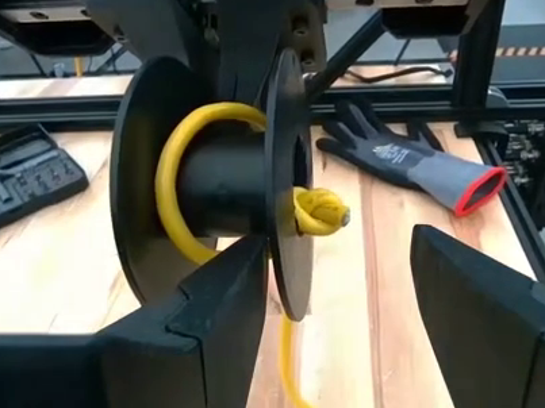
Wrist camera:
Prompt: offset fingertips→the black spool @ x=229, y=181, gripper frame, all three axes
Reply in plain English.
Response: The move that takes the tool tip to the black spool @ x=229, y=181, in its own frame, is 3.1 centimetres left, 1.1 centimetres up and 1.8 centimetres forward.

